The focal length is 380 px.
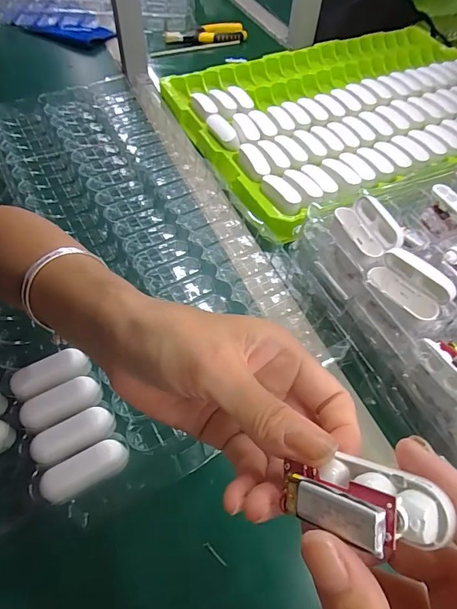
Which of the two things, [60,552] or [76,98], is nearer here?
[60,552]

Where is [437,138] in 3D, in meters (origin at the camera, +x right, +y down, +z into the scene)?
(0.301, -0.239, 0.551)

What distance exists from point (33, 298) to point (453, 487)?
244 millimetres

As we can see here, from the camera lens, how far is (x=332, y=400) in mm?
178

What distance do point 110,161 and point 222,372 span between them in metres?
0.474

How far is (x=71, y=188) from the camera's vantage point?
1.672 ft

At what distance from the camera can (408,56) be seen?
742 millimetres

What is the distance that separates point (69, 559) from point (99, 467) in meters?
0.069

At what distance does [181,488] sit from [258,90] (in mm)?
621

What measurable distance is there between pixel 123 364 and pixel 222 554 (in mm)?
187

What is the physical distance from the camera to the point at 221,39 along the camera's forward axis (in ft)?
2.563

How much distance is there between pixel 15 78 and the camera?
79.4 centimetres

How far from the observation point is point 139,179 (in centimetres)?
51.8

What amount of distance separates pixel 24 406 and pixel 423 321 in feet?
1.095

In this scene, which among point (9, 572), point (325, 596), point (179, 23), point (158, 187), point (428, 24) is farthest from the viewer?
point (428, 24)

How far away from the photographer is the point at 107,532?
29.3cm

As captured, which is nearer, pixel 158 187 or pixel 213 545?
pixel 213 545

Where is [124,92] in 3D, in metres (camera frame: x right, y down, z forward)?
(-0.172, -0.351, 0.634)

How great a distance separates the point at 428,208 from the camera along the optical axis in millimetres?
424

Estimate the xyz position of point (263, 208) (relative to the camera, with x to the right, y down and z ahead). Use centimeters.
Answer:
(4.4, -12.1, 48.2)

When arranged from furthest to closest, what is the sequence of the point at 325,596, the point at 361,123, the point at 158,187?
the point at 361,123
the point at 158,187
the point at 325,596

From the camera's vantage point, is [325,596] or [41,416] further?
[41,416]

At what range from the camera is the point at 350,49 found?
75.2 cm
